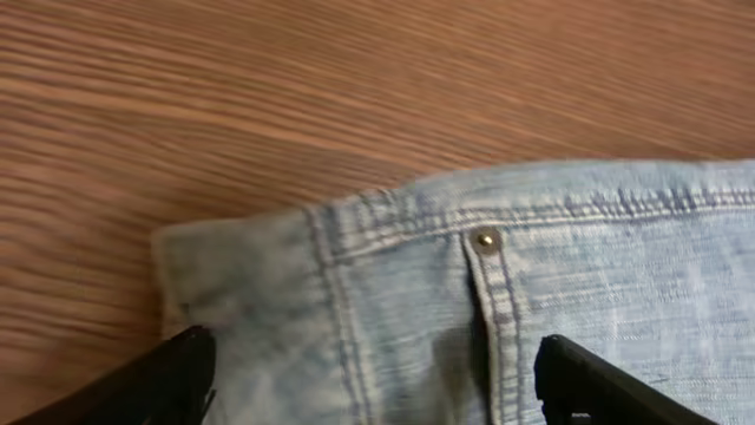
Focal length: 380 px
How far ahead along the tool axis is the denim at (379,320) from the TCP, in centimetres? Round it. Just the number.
2
